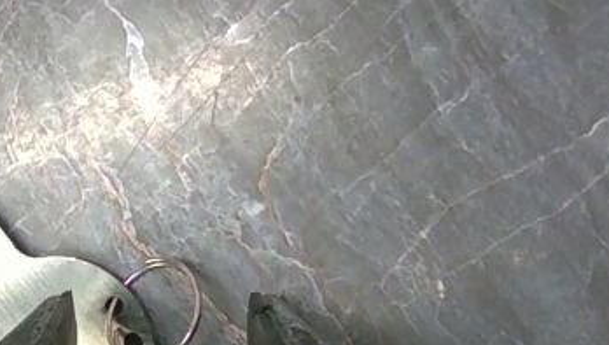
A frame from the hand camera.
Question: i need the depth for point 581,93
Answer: around 5.8 inches

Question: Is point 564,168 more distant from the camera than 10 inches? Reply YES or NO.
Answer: NO

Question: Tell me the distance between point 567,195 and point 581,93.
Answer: around 0.7 inches

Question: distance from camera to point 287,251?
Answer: around 6.0 inches

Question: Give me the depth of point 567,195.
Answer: around 5.8 inches

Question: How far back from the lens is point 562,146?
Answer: around 5.8 inches

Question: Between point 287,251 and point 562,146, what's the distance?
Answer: around 2.1 inches

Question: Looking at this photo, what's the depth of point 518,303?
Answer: around 5.8 inches

